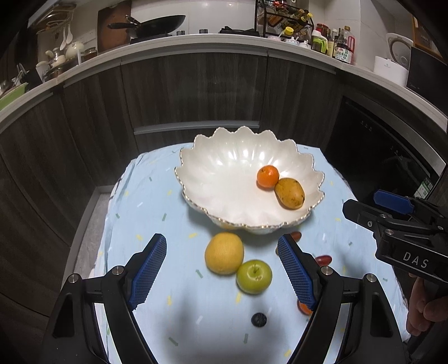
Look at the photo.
> For a loop over y counting down from height-1 in top-left-origin pixel coordinates, which is reached first, the orange @ 268,176 or the dark blueberry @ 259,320?
the dark blueberry
> Pushing a blind up over this picture from the bottom, which disappears first: the orange @ 268,176 or the green apple?
the green apple
